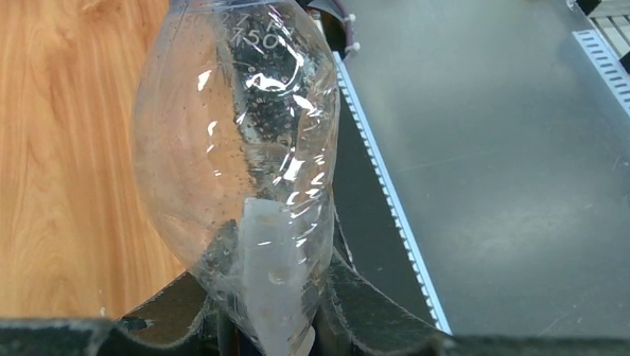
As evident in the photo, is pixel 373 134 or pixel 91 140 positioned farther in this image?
pixel 373 134

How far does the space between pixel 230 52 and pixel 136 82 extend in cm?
39.4

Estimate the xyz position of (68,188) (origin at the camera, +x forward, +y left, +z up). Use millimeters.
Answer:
(372, 209, -9)

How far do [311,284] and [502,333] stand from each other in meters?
0.38

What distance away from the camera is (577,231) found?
47.5 centimetres

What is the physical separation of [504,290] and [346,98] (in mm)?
239

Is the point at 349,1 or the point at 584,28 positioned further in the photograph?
the point at 584,28

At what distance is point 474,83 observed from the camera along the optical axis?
0.54m

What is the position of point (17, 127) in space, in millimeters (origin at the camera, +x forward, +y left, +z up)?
(386, 265, 45)

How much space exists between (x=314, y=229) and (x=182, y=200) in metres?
0.03

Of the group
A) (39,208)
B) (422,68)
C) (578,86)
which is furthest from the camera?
(578,86)

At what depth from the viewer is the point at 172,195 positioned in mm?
85

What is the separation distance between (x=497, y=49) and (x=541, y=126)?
11.5 centimetres

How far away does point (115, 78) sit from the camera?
0.43 m

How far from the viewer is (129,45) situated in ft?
1.50

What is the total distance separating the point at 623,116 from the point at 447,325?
367 millimetres

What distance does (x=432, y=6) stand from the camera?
1.941 ft

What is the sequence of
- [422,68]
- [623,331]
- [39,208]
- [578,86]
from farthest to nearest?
[578,86] > [422,68] > [623,331] > [39,208]

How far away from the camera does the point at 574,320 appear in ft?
1.40

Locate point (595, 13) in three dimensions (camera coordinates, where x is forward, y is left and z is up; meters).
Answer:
(0.652, -0.379, 0.224)

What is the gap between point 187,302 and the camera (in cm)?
8.4

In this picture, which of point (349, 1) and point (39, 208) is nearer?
point (39, 208)

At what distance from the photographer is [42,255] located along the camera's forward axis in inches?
13.47
